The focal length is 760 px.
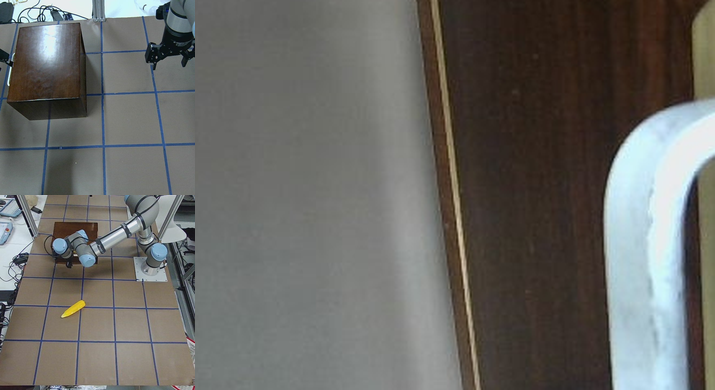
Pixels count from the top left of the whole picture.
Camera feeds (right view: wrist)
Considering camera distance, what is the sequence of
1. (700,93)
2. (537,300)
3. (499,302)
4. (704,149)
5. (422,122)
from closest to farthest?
(704,149) < (700,93) < (537,300) < (499,302) < (422,122)

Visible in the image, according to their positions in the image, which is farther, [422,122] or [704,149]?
[422,122]

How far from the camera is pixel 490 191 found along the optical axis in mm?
252

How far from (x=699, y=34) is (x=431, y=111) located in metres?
0.136

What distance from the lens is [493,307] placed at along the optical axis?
10.52 inches

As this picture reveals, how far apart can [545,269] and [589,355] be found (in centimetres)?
2.8

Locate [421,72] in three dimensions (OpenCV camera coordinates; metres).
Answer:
(-0.013, -0.045, 0.281)

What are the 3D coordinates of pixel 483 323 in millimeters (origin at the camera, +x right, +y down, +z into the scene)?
(10, 47, 278)

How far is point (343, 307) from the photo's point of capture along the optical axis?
0.277 metres

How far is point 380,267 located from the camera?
0.283 metres

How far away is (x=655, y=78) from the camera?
0.172 meters

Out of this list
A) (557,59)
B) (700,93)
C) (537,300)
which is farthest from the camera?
(537,300)

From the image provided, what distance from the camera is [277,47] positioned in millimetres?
253

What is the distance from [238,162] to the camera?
25.1cm

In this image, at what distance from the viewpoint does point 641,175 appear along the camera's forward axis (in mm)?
131

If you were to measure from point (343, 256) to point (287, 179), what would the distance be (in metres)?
0.036

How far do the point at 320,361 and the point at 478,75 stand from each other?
0.391 feet

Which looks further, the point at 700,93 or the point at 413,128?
the point at 413,128

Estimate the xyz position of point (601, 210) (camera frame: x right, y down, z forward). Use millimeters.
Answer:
(38, 4, 199)

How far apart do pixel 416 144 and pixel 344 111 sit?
31mm

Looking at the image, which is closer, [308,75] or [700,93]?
[700,93]

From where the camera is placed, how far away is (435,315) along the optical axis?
0.976 ft

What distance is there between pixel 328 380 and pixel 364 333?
2.2cm
